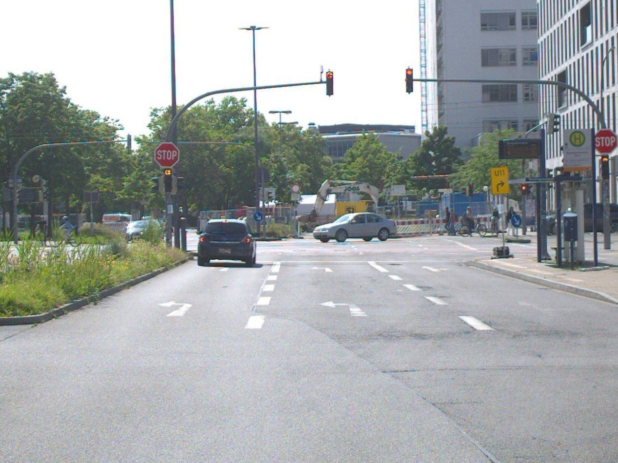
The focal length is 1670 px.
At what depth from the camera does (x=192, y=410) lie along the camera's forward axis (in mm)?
13022

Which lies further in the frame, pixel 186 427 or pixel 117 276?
pixel 117 276

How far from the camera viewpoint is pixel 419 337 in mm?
21213

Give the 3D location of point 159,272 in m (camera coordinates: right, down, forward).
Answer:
(-3.57, 0.98, 40.06)

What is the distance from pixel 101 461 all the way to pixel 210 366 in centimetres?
659

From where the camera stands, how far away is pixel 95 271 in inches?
1199

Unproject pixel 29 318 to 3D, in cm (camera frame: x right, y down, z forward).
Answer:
(-378, 117, 2268)

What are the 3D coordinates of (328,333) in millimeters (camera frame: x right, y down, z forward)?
(250, 1305, 21636)

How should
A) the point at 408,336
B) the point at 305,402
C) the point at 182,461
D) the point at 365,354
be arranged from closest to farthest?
the point at 182,461
the point at 305,402
the point at 365,354
the point at 408,336

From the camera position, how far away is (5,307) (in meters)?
23.2

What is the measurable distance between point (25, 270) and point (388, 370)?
39.0 feet

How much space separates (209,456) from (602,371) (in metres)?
6.85

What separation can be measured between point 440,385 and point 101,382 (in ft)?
10.1

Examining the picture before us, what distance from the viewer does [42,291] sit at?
2454 cm

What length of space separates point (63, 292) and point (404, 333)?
581 cm

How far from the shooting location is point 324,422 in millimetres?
12364

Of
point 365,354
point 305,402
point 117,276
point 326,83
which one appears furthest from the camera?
point 326,83

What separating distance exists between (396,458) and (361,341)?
31.2 ft

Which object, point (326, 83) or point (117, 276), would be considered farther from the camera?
point (326, 83)

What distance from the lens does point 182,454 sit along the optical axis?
10.6 meters

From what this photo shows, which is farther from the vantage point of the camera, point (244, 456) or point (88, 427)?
point (88, 427)

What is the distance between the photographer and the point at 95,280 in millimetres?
28292

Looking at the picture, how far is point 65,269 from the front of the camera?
25.1m
